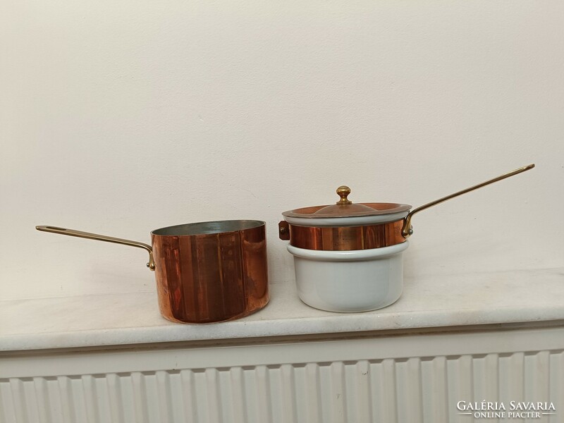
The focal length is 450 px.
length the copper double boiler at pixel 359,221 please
Roughly 32.0 centimetres at its longest.
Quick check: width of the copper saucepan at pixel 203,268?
Close to 12.2 centimetres.
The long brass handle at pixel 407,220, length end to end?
around 18.8 centimetres
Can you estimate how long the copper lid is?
Around 16.2 centimetres, longest side.
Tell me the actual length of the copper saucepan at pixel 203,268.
It's 28.5 centimetres long.
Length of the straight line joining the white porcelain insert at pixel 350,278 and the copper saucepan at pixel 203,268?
It comes to 17.6 centimetres.
